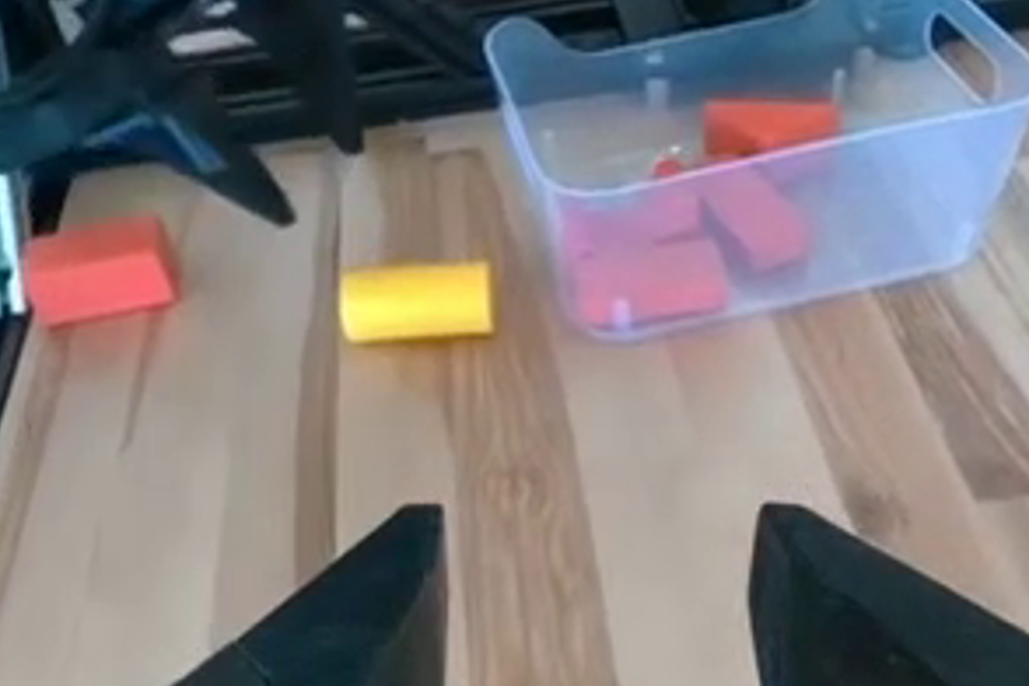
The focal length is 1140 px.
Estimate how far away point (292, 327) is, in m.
0.490
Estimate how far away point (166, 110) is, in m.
0.384
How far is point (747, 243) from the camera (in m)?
0.432
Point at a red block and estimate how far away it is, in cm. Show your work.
Location: (96, 271)
Edge pixels: (26, 285), (174, 257)
Apparent span = sqrt((174 - 26)^2 + (285 - 257)^2) = 151 px
Physical span ≈ 6.6 cm
Distance = focal length * physical span / apparent span = 1140 * 6.6 / 151 = 49.8 cm
